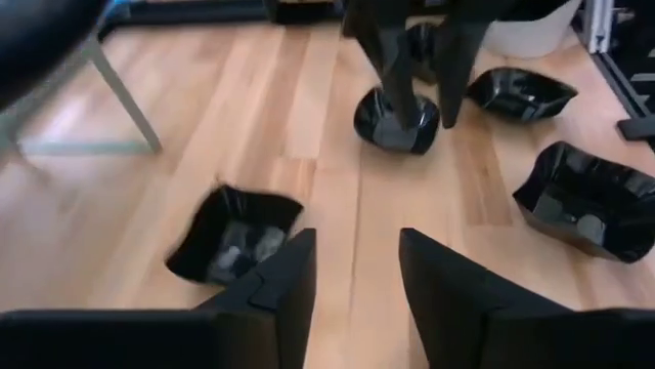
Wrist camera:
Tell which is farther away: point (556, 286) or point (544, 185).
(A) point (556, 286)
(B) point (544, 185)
B

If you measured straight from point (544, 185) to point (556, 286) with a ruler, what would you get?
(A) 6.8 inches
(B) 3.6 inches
B

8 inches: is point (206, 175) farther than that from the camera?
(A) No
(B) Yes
B

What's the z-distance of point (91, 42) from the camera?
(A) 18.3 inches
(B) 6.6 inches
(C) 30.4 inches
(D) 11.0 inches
D

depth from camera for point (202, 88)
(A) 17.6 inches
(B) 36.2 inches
A

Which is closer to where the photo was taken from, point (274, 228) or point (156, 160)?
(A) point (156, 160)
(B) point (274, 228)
B

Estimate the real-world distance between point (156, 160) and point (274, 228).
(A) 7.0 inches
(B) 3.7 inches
A

